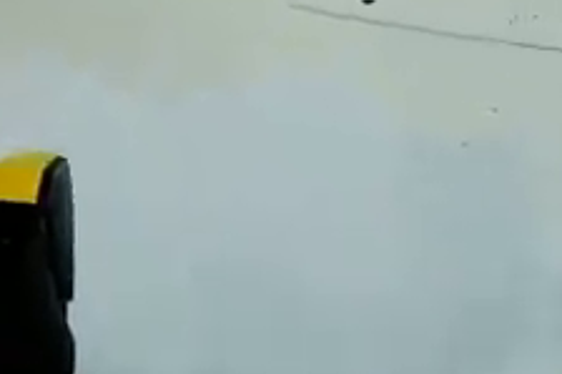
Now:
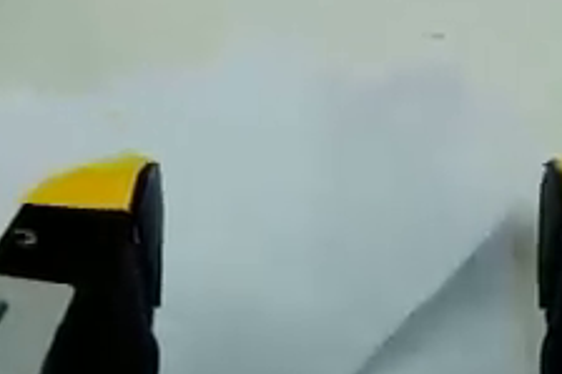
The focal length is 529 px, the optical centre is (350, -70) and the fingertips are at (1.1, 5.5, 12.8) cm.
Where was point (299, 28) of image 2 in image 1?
[351, 74]
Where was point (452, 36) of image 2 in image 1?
[499, 115]
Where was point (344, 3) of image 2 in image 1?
[394, 57]
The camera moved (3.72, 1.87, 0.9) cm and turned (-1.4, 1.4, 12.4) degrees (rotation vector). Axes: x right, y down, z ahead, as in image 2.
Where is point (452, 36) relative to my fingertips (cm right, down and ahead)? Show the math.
Same point in image 1: (499, 115)
Lens distortion: too large to triangulate
Estimated depth ≈ 22.1 cm
Right of the camera ≈ 4.4 cm
Down from the camera ≈ 4.6 cm
From the fingertips = (right, down, depth) - fingertips = (4.4, 4.6, 22.1) - (1.1, 5.5, 12.8) = (3.3, -0.9, 9.3) cm
Is that point where the fingertips would close? no
